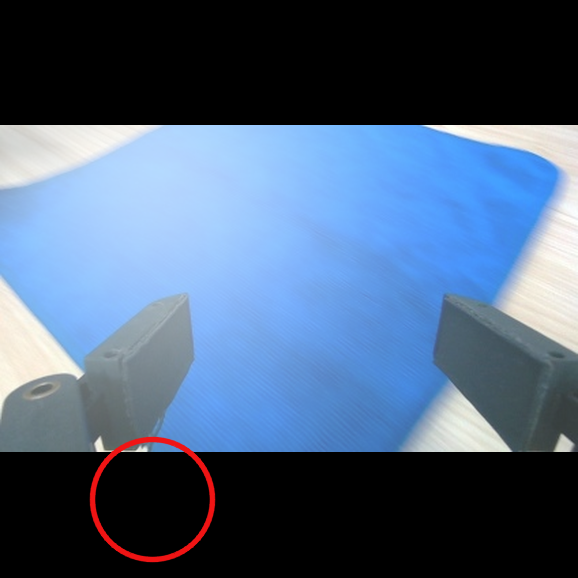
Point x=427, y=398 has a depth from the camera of 0.133 m.
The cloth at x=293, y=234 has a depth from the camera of 0.189 m.
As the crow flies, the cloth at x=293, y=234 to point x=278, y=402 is 0.102 m.
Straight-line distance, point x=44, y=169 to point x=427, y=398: 0.325 m.
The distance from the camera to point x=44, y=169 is 0.245 m.
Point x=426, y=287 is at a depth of 0.164 m.
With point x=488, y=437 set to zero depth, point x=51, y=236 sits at 0.075 m.
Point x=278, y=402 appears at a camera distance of 0.134 m.
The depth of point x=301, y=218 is 0.197 m.
